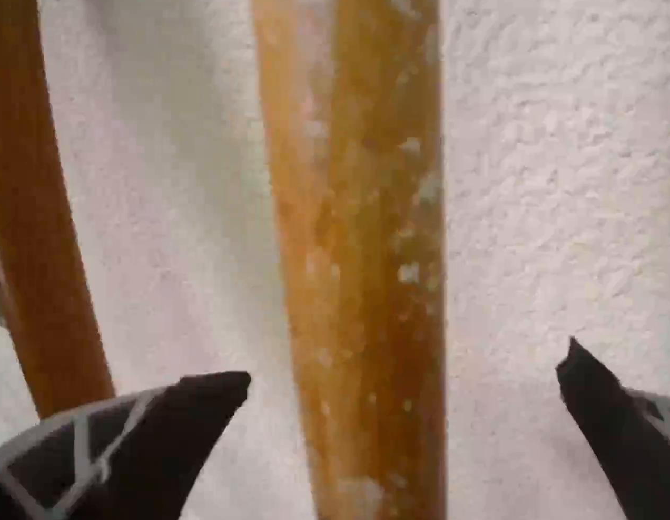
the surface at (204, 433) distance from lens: 104 mm
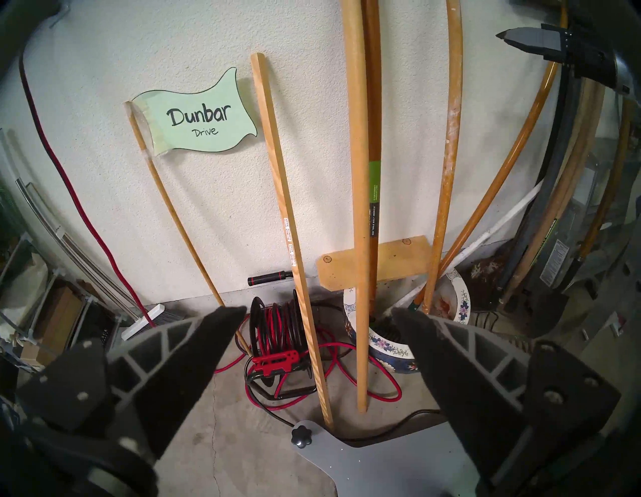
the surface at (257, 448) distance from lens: 734 mm
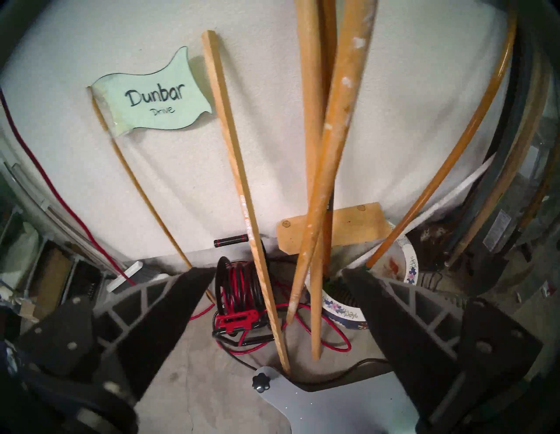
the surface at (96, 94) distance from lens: 364 mm
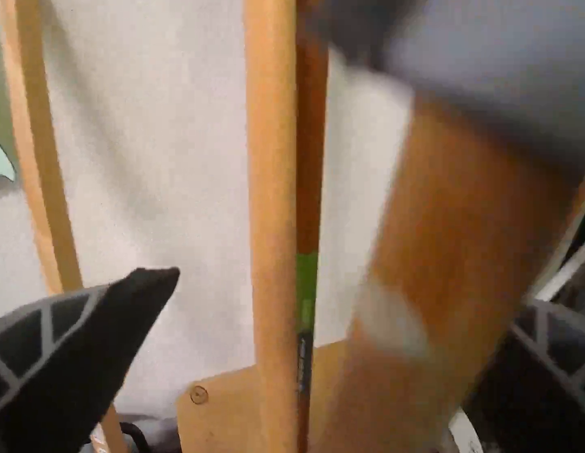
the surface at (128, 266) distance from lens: 436 mm
